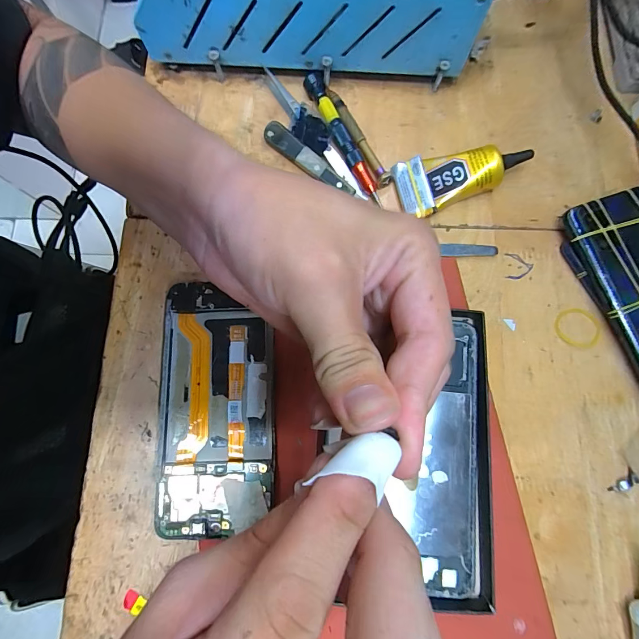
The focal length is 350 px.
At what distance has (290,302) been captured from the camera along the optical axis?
0.116 meters

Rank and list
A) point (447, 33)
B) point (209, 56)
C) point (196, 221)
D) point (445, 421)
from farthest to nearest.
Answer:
point (209, 56) > point (447, 33) > point (445, 421) > point (196, 221)

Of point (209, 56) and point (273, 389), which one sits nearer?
point (273, 389)

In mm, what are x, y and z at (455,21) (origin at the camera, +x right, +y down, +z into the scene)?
(90, -196, 228)

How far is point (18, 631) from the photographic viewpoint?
2.954ft

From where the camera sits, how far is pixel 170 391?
22.8 cm

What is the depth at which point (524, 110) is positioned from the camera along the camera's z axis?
27.4 cm

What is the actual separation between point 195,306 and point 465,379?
183 millimetres

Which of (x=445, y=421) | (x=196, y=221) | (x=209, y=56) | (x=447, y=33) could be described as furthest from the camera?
(x=209, y=56)

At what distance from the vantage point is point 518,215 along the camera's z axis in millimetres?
258

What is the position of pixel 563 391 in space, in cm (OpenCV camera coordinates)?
(16.5, 4.8, 23.4)

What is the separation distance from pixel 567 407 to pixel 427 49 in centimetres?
26.9

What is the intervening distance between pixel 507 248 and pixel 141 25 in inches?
12.34

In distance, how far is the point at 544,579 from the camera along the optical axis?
0.213 m

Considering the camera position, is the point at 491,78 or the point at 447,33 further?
the point at 491,78

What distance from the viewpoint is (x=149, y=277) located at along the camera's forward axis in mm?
254

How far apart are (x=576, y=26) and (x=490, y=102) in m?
0.098

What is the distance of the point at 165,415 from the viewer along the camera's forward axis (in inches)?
8.75

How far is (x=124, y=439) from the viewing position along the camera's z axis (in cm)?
23.1

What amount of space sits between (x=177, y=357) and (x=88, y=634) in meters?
0.172

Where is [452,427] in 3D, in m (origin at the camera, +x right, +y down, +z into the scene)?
(0.082, 0.067, 0.214)

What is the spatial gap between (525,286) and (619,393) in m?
0.092
